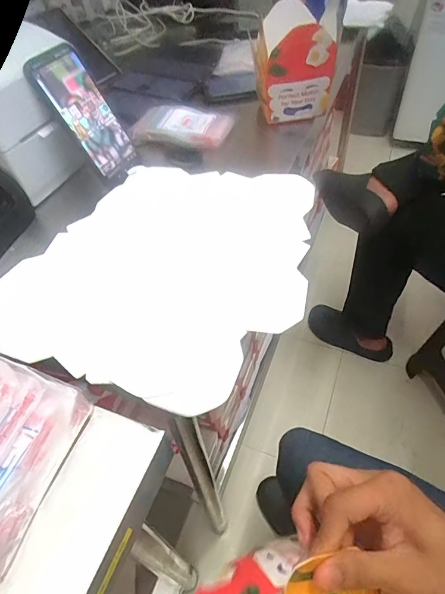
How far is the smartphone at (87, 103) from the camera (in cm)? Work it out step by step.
Edges: (42, 52), (130, 169)
Physical size across the line of sight: about 18.3 cm
Apparent size = sqrt((130 - 42)^2 + (169 - 52)^2) = 146 px
Focal length: about 390 px
Depth = focal length * physical size / apparent size = 390 * 18.3 / 146 = 48.9 cm
